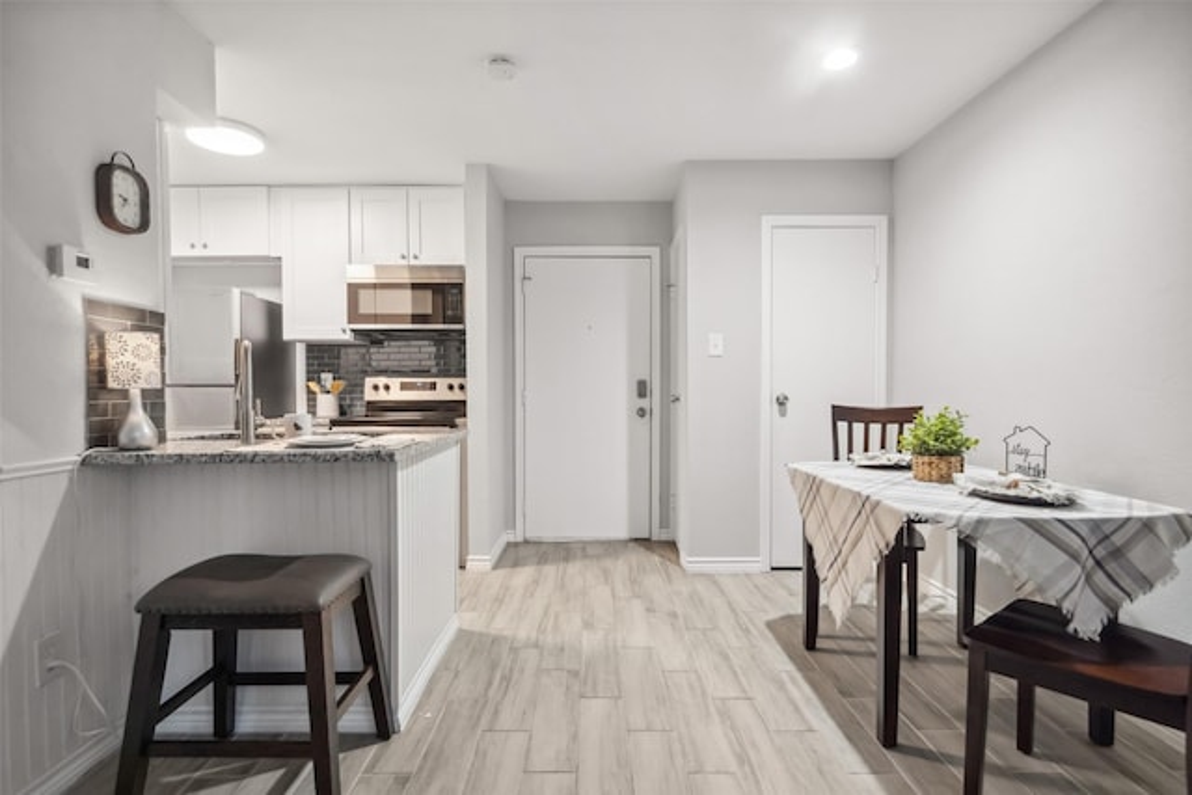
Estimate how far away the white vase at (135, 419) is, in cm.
172.3
